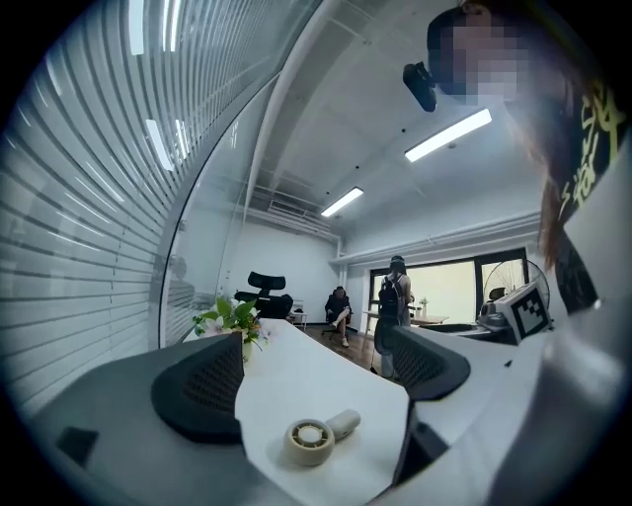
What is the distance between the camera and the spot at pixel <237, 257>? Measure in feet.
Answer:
11.3 ft.
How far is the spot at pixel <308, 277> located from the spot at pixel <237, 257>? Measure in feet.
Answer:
About 6.6 ft apart.
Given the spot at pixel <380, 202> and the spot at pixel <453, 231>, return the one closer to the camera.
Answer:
I'd say the spot at pixel <453, 231>.
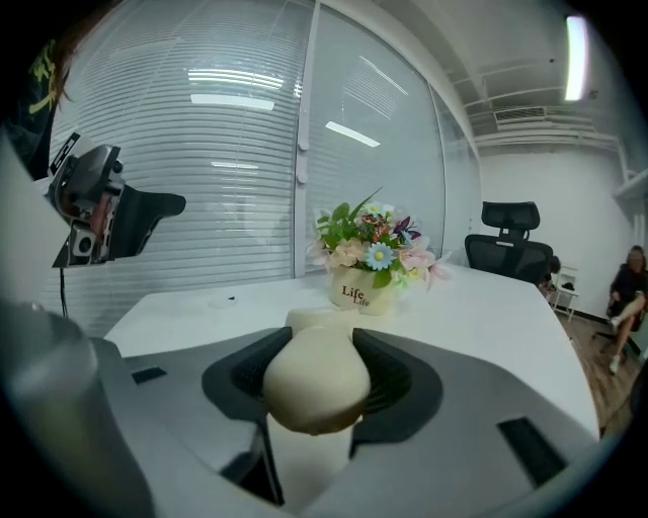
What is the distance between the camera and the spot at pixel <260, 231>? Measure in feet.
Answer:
1.3 ft.
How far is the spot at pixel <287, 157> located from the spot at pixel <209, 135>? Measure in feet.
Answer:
About 0.7 ft apart.
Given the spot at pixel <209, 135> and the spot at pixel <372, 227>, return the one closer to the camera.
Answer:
I'd say the spot at pixel <372, 227>.
